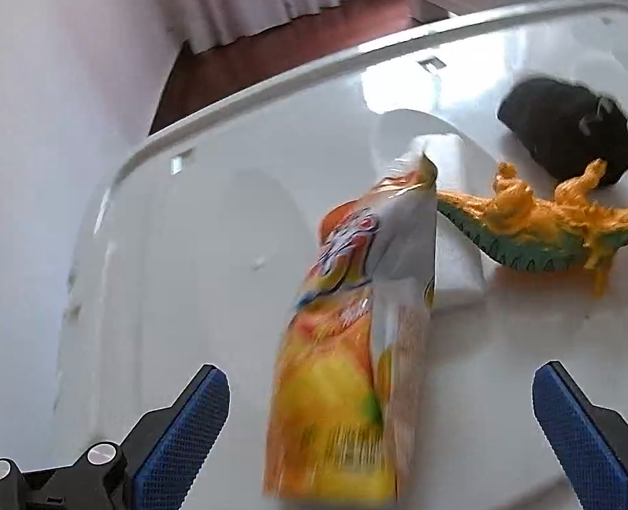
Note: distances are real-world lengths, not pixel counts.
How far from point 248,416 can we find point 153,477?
4.38 inches

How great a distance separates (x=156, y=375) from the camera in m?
0.21

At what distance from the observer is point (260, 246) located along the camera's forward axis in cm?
24.6

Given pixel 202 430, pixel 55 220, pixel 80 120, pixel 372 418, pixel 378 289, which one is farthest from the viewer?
pixel 80 120

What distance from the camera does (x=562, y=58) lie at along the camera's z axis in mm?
290

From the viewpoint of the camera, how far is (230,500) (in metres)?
0.15

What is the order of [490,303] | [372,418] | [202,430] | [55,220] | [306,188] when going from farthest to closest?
[55,220]
[306,188]
[490,303]
[372,418]
[202,430]

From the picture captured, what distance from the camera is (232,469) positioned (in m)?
0.16

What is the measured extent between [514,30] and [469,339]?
0.35 meters

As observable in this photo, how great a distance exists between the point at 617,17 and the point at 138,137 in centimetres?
111.0

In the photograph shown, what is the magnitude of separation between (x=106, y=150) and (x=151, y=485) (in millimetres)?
952

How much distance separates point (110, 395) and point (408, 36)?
1.305 feet

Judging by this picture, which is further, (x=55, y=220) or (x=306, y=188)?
(x=55, y=220)

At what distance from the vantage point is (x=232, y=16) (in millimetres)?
1687

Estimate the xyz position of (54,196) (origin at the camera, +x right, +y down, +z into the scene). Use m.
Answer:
(-0.457, -0.100, 0.614)

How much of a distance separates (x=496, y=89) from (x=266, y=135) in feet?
0.62

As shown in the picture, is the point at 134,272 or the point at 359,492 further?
the point at 134,272

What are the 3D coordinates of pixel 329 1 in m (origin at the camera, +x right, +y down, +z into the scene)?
(0.031, -1.214, 1.722)

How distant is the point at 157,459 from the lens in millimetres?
73

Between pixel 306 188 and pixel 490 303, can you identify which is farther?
pixel 306 188

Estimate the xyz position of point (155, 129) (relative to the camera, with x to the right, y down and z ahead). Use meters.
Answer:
(-0.503, -0.385, 1.182)

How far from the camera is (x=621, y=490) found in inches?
2.00

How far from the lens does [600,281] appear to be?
0.502 ft
